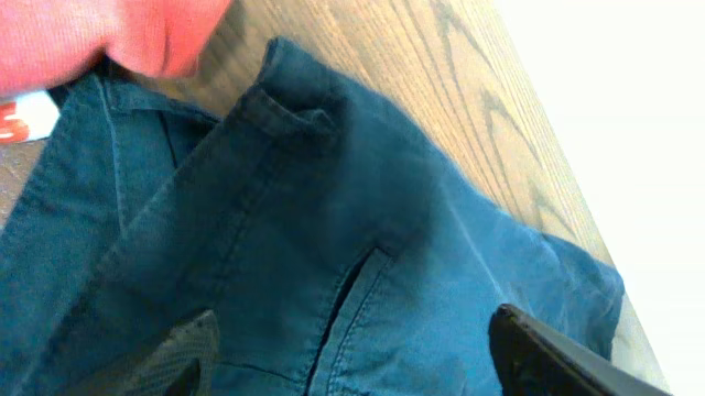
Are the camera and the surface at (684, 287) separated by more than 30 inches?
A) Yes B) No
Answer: B
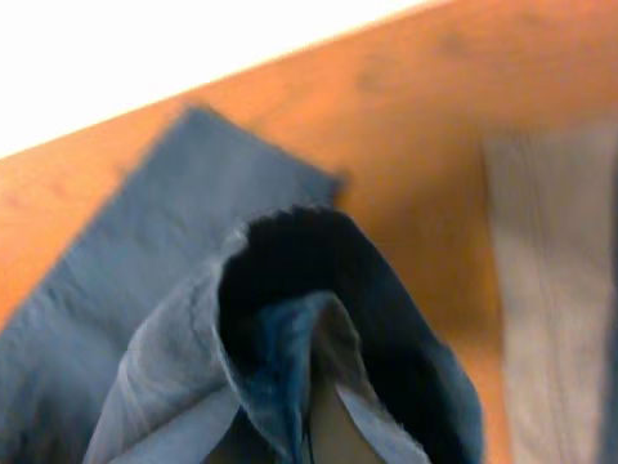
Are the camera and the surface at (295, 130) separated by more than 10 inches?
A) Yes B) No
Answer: A
